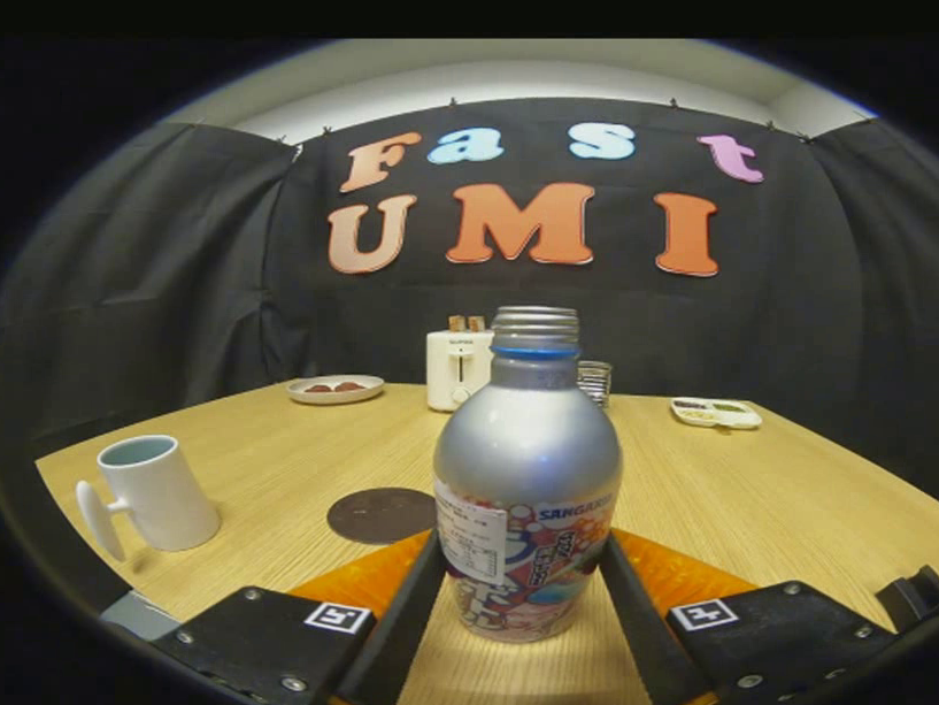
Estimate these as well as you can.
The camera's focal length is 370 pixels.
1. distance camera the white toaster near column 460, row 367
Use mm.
693 mm
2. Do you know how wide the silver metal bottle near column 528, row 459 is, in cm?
6.3 cm
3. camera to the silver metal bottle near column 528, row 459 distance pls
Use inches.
4.2 in
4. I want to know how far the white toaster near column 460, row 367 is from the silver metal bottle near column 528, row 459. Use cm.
60.1 cm
